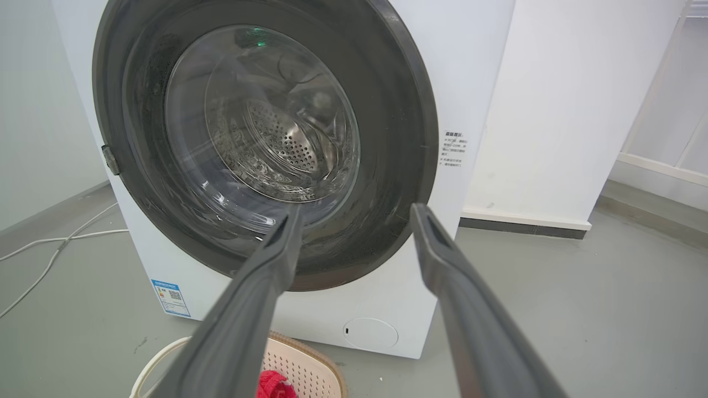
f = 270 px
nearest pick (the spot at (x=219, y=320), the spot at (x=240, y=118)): spot at (x=219, y=320)
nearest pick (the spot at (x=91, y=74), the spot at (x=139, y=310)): spot at (x=91, y=74)
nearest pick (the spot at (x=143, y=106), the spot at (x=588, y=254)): spot at (x=143, y=106)
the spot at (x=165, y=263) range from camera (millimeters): 574
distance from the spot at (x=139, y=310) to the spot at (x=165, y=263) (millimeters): 266
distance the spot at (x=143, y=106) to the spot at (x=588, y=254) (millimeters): 1328
